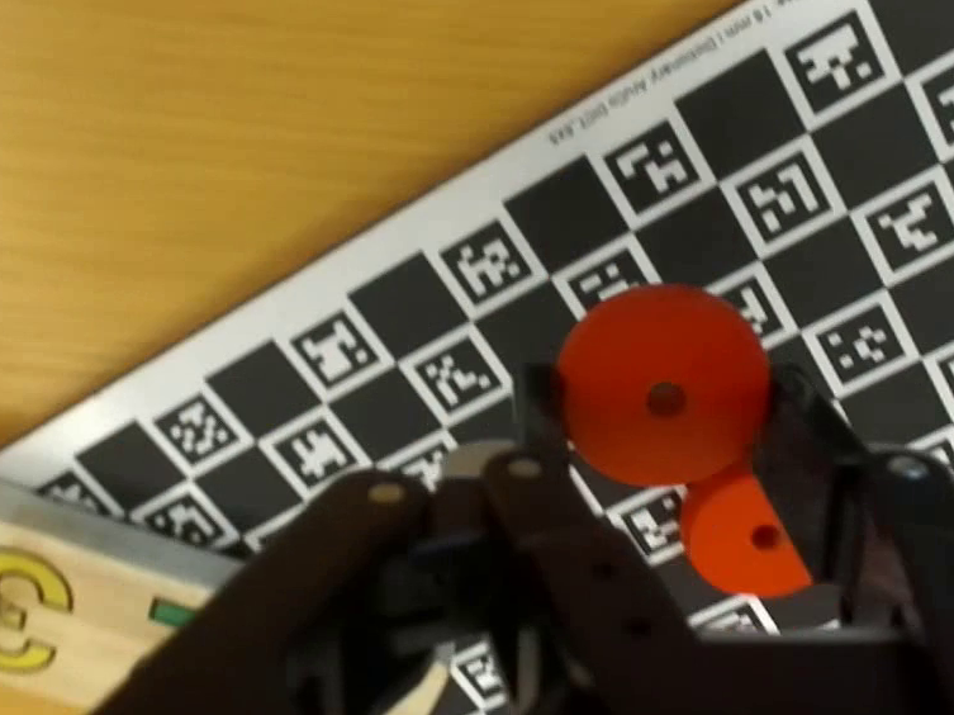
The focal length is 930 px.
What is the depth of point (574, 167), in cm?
18.9
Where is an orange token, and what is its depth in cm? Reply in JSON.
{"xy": [660, 363], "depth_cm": 15.8}
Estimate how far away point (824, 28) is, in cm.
17.7
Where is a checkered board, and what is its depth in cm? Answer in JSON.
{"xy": [953, 156], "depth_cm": 18.7}
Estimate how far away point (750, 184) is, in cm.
19.0
